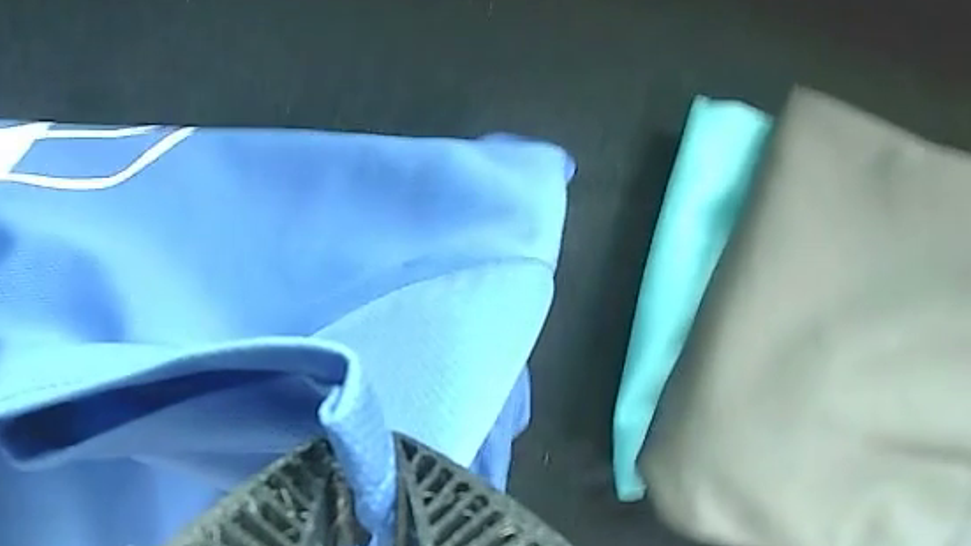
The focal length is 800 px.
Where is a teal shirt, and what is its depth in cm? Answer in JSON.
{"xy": [686, 263], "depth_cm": 28.5}
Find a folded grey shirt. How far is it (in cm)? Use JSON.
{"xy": [836, 405], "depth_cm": 24.3}
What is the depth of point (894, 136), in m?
0.266
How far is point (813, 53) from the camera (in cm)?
32.5
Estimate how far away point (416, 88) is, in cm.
31.0
